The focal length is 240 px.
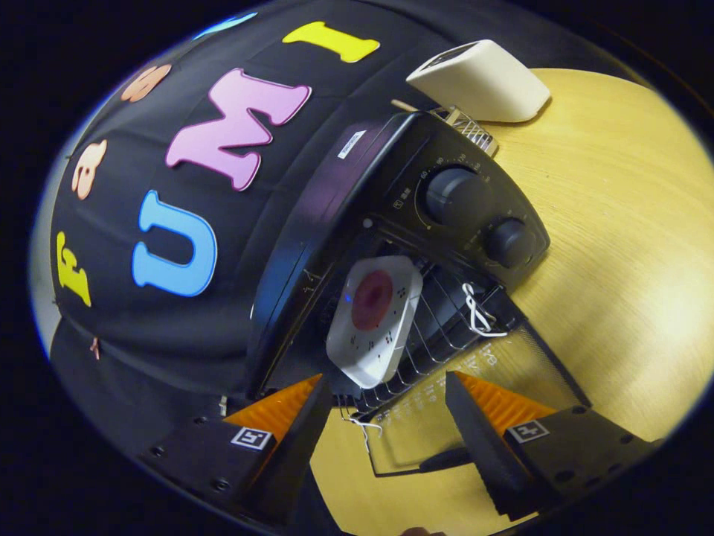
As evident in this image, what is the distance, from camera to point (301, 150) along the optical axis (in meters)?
0.564

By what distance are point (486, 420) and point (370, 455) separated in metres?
0.315

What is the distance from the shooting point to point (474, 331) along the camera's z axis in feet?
0.545

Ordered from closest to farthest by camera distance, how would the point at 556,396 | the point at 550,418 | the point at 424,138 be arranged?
the point at 550,418
the point at 424,138
the point at 556,396

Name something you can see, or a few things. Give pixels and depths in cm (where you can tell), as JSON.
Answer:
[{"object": "toaster oven", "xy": [352, 201], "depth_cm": 11.2}, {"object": "wire rack", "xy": [438, 331]}, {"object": "wooden table", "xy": [636, 246]}]

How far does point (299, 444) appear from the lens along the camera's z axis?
73 millimetres

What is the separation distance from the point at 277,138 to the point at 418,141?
1.956 ft

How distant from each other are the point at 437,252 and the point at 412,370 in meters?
0.148

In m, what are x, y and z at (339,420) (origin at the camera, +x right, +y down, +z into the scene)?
(-0.043, 0.316, 0.361)

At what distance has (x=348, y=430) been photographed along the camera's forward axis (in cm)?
32.9

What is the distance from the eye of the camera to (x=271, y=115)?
49.2 centimetres

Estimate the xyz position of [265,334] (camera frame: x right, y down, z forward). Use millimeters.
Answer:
(-68, 54, 162)

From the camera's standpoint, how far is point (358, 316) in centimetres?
27.9

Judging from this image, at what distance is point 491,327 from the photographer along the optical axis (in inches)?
6.32

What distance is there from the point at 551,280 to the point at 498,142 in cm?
27.2

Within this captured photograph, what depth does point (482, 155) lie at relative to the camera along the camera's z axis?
0.350 ft

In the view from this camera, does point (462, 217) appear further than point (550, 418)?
Yes

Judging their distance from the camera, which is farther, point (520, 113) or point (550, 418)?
point (520, 113)
